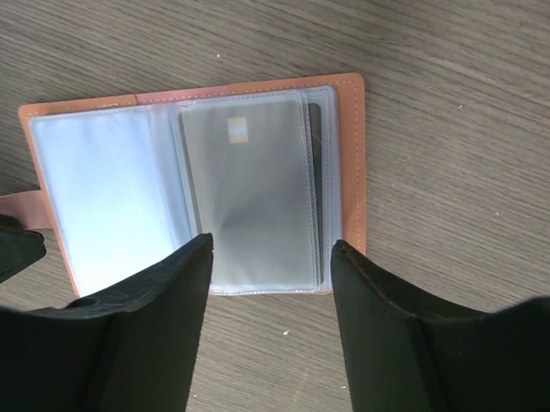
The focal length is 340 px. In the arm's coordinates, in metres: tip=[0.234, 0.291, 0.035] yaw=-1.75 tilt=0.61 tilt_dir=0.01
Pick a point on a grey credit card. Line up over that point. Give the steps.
Grey credit card: pixel (250, 197)
Going straight down, the gripper lands at: (273, 238)
Offset right in the image ≈ -0.011 m
Offset up in the image ≈ 0.019 m
Image right, in the arm's axes = (cos(yaw), sin(yaw)) = (cos(-1.75), sin(-1.75)) = (-0.178, -0.984)
Image up, in the arm's axes = (-sin(yaw), cos(yaw)) = (0.984, -0.178)
Move = offset right · image right + offset up · image up = -0.011 · (-0.178, -0.984) + 0.019 · (0.984, -0.178) = (0.021, 0.007) m
Target = tip + move = (0.234, 0.291) + (0.021, 0.007) = (0.255, 0.298) m
Length of the move = √(0.021² + 0.007²) = 0.022 m
Already lined up (within 0.02 m)? 0.022 ≥ 0.02, so no
